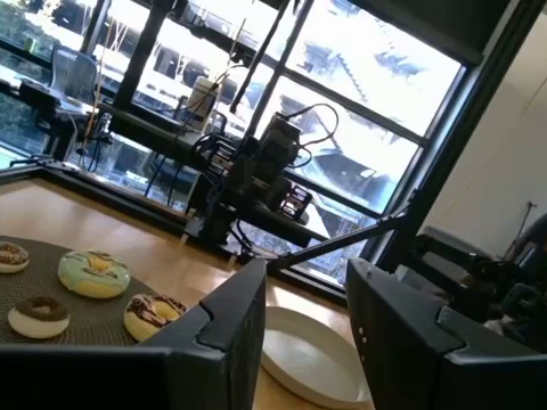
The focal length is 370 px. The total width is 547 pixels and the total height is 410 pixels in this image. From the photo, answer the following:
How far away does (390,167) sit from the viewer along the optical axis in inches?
105.22

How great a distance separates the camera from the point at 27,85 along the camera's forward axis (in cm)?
142.4

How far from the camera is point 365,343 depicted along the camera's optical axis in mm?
89

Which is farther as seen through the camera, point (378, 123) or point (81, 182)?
point (378, 123)

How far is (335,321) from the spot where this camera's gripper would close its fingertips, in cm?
64.9

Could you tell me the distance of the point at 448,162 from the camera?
647mm

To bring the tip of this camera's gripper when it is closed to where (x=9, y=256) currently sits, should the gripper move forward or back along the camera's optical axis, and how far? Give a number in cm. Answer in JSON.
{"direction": "forward", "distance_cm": 30.0}

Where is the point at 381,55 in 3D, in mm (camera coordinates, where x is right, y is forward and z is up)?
(723, 2494, 1008)

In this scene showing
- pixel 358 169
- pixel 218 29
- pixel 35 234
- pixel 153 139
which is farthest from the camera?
pixel 358 169

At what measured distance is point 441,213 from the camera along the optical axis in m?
2.274

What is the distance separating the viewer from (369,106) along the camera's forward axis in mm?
2567

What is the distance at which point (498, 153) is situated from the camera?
2223 mm

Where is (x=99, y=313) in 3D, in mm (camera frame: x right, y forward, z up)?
(-201, 417, -126)

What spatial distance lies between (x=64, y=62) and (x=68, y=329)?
2.255 metres

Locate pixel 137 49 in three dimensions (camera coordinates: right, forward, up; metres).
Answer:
(-0.358, 0.956, 0.408)

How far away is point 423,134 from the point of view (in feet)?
8.558

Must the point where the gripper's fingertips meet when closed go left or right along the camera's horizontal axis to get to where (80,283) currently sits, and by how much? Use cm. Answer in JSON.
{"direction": "left", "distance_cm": 23.2}

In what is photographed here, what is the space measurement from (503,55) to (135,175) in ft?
7.420

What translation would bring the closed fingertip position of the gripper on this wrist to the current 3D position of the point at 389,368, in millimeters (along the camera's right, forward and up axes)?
(17, -33, -14)

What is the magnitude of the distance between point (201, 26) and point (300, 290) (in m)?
0.909

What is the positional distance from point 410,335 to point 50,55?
2.697m

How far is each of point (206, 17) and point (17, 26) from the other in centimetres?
182.6

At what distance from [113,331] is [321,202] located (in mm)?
2376

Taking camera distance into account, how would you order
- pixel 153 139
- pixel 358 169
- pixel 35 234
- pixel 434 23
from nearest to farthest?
pixel 35 234, pixel 153 139, pixel 434 23, pixel 358 169

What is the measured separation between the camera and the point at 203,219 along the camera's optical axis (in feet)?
2.586

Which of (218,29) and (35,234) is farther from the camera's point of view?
(218,29)
